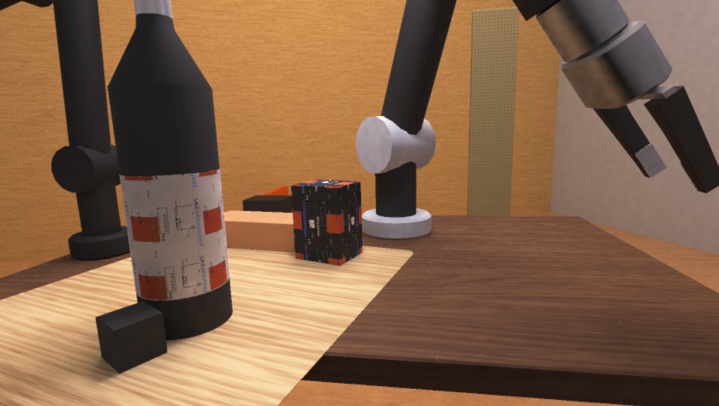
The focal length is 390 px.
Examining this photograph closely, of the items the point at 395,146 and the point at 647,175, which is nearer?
the point at 647,175

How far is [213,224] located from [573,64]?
37.6cm

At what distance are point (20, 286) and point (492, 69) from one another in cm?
180.2

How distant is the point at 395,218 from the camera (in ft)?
2.263

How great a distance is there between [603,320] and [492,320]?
0.106m

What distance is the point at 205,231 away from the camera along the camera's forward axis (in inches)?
14.34

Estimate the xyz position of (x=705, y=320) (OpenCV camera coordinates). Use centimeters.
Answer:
(33.5, 11.4, 37.5)

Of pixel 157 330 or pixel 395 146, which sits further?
pixel 395 146

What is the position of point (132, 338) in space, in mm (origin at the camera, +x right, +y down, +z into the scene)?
(-187, 112, 318)

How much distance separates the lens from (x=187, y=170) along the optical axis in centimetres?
34.6

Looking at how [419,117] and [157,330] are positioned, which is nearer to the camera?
[157,330]

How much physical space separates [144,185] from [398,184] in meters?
0.433

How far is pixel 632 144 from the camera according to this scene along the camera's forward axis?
0.419 m

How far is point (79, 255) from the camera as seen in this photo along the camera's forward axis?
60.5 cm

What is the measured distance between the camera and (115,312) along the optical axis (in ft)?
1.106

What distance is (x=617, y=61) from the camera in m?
0.331

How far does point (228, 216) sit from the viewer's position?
2.227ft

